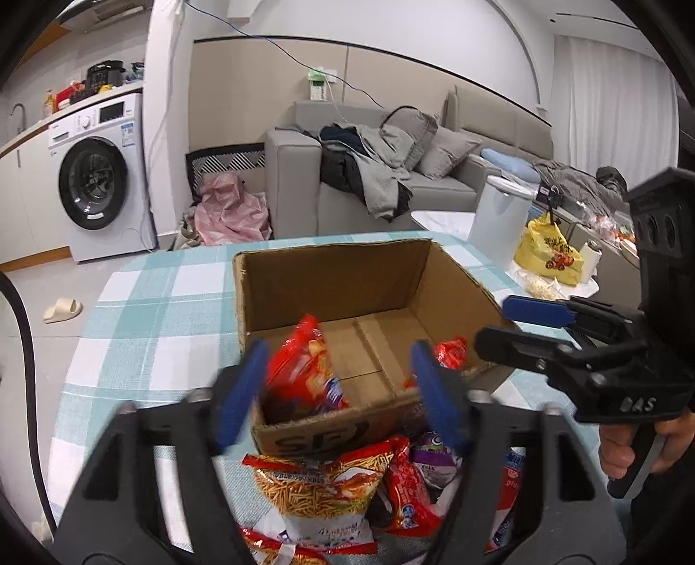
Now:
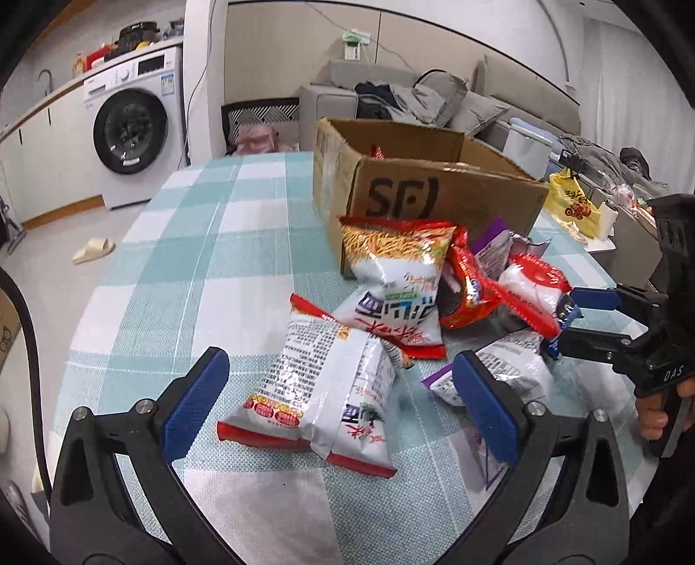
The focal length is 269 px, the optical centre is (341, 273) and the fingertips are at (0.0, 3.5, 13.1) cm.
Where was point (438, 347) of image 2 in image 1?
[370, 545]
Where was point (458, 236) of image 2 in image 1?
[398, 452]
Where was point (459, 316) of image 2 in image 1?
[391, 531]
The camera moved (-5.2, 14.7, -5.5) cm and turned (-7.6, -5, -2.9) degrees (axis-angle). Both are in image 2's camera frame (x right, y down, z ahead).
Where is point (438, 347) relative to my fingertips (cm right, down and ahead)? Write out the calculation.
In image 1: (370, 545)
Lens distortion: too large to triangulate
Estimated depth ≈ 21.4 cm
Right of the camera ≈ 8.4 cm
Down from the camera ≈ 6.3 cm
From the fingertips = (right, down, depth) − fingertips = (8.4, 6.3, 21.4) − (0.0, 3.5, 13.1) = (8.4, 2.8, 8.3) cm
Between the fingers? no
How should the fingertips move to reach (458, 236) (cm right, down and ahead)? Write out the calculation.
In image 1: (398, 452)
Lens distortion: too large to triangulate
Estimated depth ≈ 22.4 cm
Right of the camera ≈ 10.6 cm
Down from the camera ≈ -3.4 cm
From the fingertips = (right, down, depth) − fingertips = (10.6, -3.4, 22.4) − (0.0, 3.5, 13.1) = (10.6, -6.9, 9.3) cm
Between the fingers? no
